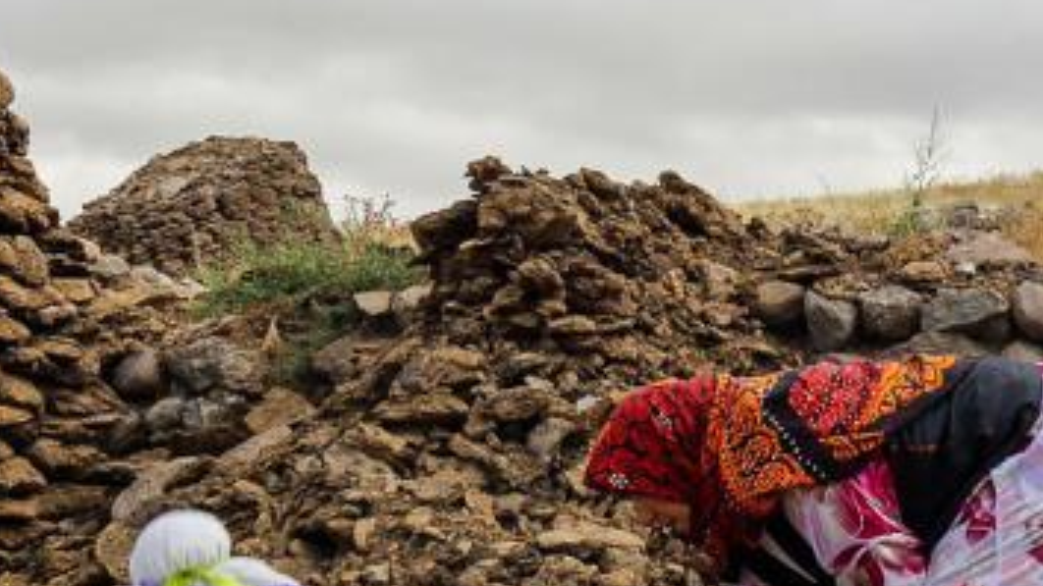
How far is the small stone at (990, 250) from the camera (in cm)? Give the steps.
Edge pixels: (944, 255), (1030, 252)
Real span ≈ 30.9 cm
Apparent span = √((1030 − 944)² + (255 − 252)²) = 86 px
Focal length ≈ 2010 px
Depth = focal length × real span / apparent span = 2010 × 30.9 / 86 = 722.2 cm
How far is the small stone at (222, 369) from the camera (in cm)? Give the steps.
Edge pixels: (164, 365), (267, 366)
Real span ≈ 37.1 cm
Apparent span = √((267 − 164)² + (366 − 365)²) = 103 px
Depth = focal length × real span / apparent span = 2010 × 37.1 / 103 = 724.0 cm
